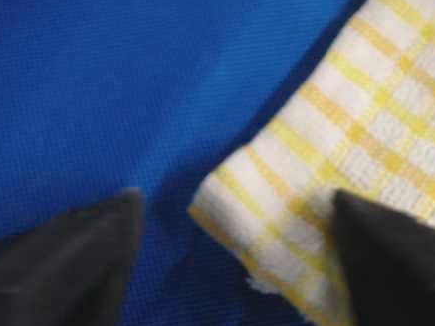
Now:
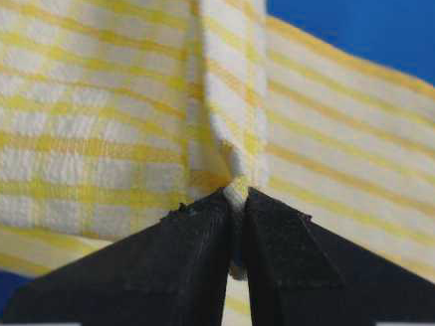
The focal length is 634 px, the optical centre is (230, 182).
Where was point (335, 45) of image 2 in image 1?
out of view
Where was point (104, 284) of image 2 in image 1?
on the gripper
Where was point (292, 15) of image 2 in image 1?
out of view
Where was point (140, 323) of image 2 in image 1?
on the gripper
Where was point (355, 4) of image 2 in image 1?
out of view
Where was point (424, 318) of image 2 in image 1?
on the gripper
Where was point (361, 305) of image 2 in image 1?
on the gripper
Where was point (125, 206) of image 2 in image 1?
out of view
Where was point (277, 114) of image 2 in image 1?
out of view
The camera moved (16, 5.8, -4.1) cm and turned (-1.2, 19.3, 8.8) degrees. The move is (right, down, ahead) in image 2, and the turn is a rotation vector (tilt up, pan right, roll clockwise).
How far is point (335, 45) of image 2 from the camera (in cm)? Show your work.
Same point in image 1: out of view, so can't triangulate
Estimated depth ≈ 28.0 cm
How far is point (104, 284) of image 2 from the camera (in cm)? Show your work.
Same point in image 1: it moves with the camera, so can't triangulate
Estimated depth ≈ 9.3 cm
